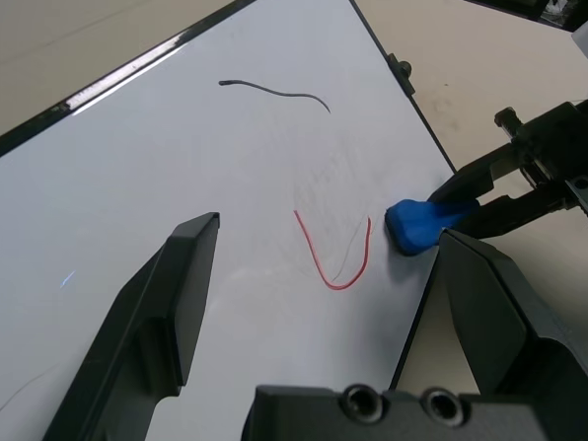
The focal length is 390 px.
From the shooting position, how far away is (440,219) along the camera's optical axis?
9.86 inches

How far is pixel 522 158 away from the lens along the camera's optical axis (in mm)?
234

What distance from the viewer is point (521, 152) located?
0.233 metres

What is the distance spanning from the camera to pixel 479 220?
0.781 feet

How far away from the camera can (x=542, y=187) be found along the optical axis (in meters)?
0.220

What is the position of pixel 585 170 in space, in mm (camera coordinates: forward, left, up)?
(208, -158, 27)

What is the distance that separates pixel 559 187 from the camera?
215 mm

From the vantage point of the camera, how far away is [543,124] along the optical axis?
0.223 metres

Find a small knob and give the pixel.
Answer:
[404,68]

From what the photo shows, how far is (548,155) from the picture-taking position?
21.7 cm
